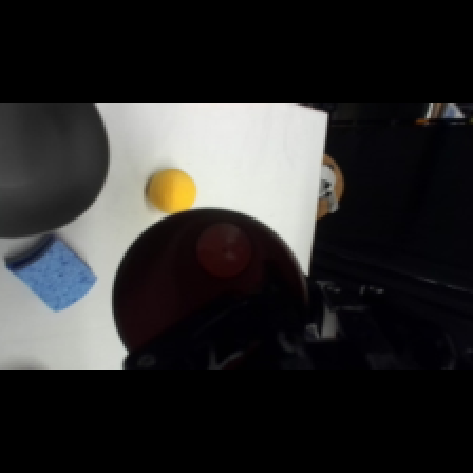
If this photo were placed immediately to the left of another photo, would the grey bowl at (55, 159) be closer to the join than to this photo's outer edge?
no
Is there more horizontal room between the blue sponge block at (51, 269) and the left edge of the photo than between it and the right edge?
no
In a per-half count of items, which half's total, left or right, does the grey bowl at (55, 159) add to?
left
